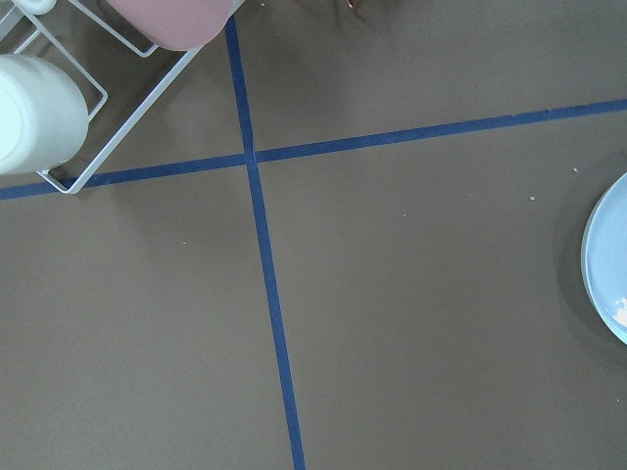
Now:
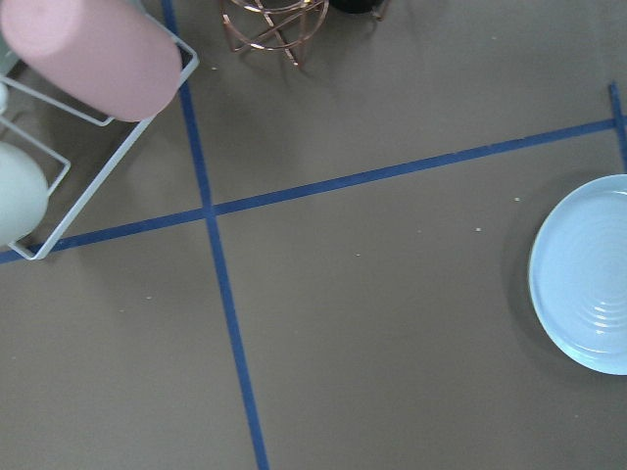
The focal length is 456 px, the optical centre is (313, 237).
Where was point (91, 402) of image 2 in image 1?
[116, 347]
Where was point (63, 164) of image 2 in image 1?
[101, 95]
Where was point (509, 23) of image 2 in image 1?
out of view
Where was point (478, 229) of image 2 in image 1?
[532, 198]
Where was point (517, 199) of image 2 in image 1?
[576, 169]
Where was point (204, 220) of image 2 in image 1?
[245, 167]
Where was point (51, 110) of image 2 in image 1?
[92, 37]
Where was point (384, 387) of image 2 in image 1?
[419, 355]
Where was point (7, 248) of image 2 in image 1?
[40, 178]
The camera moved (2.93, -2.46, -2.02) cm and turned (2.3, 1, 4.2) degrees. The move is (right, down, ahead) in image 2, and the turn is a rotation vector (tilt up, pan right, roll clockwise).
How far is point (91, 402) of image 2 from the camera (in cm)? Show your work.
Same point in image 1: (116, 347)
Lens distortion: small
Without the rotation = (116, 347) rotated by (-2.3, -1, -4.2) degrees = (114, 382)
Disparity in x = 114 - 91 = 23 px
Pixels from centre = 114 - 313 = -199 px
Depth = (focal length * move right - pixels from centre * move ahead) / disparity = (456 * 2.93 - (-199) * (-2.02)) / 23 = (1336.08 - 401.98) / 23 = 934.1 / 23 = 40.6 cm
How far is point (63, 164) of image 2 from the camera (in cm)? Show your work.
Same point in image 1: (101, 95)
Lens distortion: small
Without the rotation = (101, 95) rotated by (-2.3, -1, -4.2) degrees = (84, 130)
Disparity in y = 130 - 164 = -34 px
Pixels from centre = 130 - 237 = -107 px
Depth = (focal length * move down - pixels from centre * move ahead) / disparity = (456 * (-2.46) - (-107) * (-2.02)) / (-34) = (-1121.76 - 216.14) / (-34) = -1337.9 / (-34) = 39.4 cm
